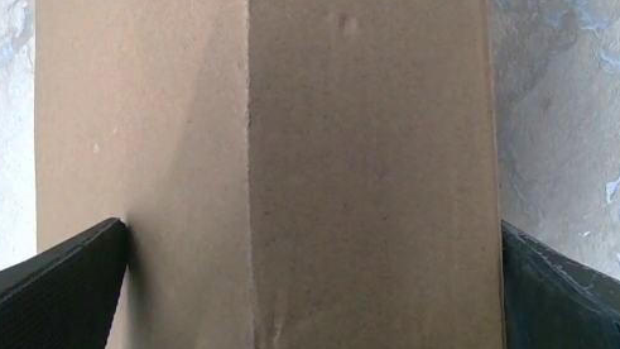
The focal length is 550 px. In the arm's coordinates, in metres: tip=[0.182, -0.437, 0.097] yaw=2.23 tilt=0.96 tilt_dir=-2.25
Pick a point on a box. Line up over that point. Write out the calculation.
Box: pixel (264, 91)
Going straight down, the gripper lands at: (305, 222)
Error right in the image ~ 0.014 m (measured in the arm's xy plane; from this camera angle, the point appears left of the landing spot)
Error up in the image ~ 0.026 m
Image right, in the arm's axes = (cos(yaw), sin(yaw)) = (cos(2.23), sin(2.23)) = (-0.612, 0.790)
Image up, in the arm's axes = (-sin(yaw), cos(yaw)) = (-0.790, -0.612)
Move = error right * image right + error up * image up = 0.014 * (-0.612, 0.790) + 0.026 * (-0.790, -0.612) = (-0.029, -0.005) m
Goal = tip + move = (0.182, -0.437) + (-0.029, -0.005) = (0.153, -0.442) m
Length of the move = sqrt((-0.029)**2 + (-0.005)**2) = 0.029 m
Lined up before the move (within 0.02 m)? 0.029 >= 0.02, so no
